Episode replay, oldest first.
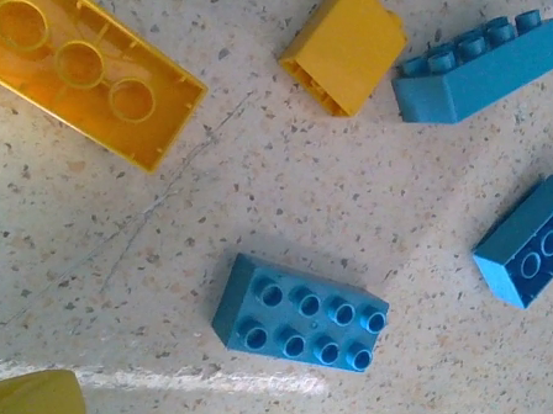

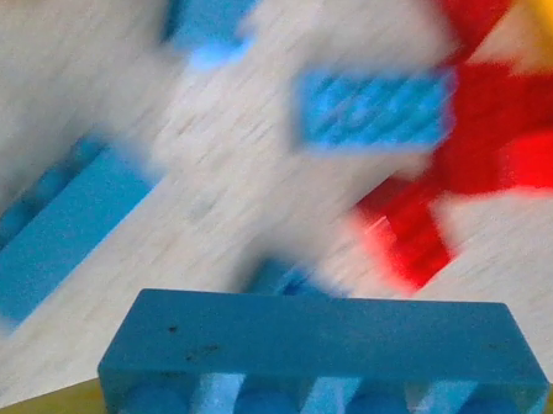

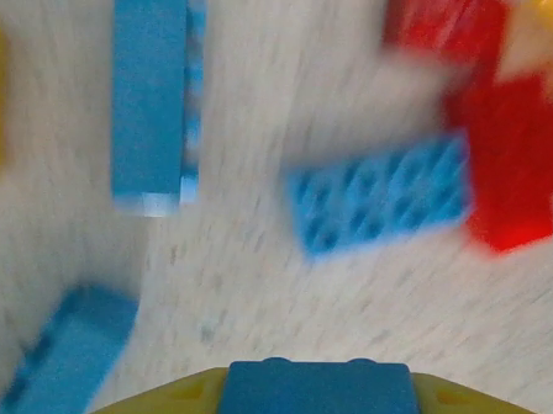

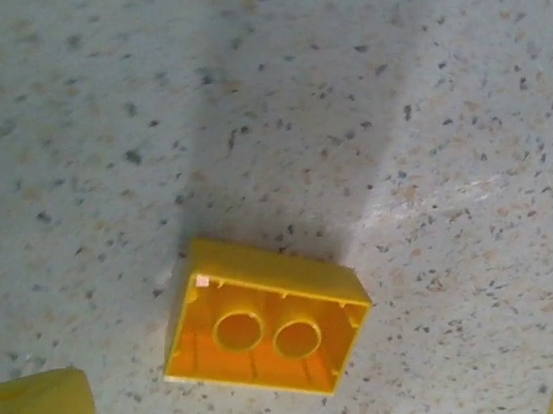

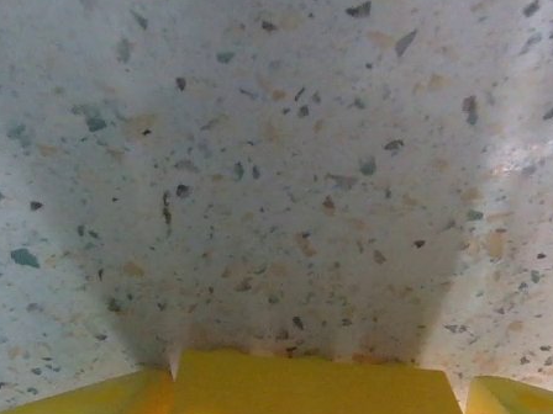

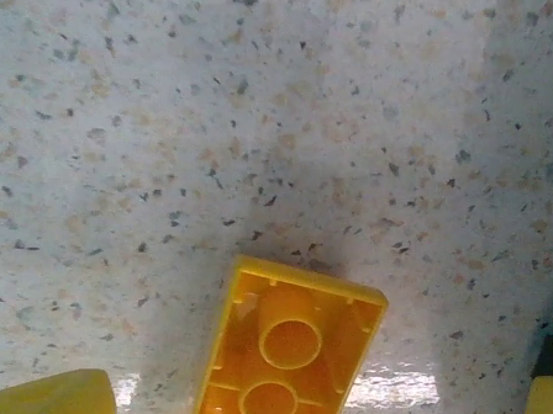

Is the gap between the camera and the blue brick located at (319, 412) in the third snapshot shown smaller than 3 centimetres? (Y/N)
N
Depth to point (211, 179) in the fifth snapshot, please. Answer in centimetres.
7.3 centimetres
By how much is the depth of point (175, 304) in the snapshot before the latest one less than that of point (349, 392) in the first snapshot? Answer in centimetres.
13.4 centimetres
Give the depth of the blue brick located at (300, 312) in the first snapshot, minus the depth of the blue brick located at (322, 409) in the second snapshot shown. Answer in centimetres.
10.5 centimetres
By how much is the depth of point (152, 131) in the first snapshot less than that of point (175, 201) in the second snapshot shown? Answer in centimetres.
4.4 centimetres
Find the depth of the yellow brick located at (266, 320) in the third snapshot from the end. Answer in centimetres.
12.6 centimetres
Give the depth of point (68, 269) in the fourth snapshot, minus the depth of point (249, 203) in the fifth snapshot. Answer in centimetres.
5.7 centimetres
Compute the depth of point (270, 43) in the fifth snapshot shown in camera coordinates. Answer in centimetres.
6.5 centimetres
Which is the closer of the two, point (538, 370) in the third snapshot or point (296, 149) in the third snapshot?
Point (296, 149) in the third snapshot
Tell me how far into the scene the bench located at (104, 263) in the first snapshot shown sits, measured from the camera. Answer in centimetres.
16.7 centimetres
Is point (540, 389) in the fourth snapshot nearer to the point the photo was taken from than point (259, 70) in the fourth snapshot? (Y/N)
N
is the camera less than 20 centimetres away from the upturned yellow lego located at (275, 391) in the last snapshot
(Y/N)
Y
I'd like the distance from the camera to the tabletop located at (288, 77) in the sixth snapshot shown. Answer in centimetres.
10.3 centimetres
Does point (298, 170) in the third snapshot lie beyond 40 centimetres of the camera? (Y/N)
N
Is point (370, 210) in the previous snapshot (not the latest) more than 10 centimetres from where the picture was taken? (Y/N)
N
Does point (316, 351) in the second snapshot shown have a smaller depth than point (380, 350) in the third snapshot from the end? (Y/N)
Y
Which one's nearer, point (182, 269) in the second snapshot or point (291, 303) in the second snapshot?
Point (291, 303) in the second snapshot
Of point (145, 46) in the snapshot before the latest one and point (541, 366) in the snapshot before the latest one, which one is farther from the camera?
Point (541, 366) in the snapshot before the latest one
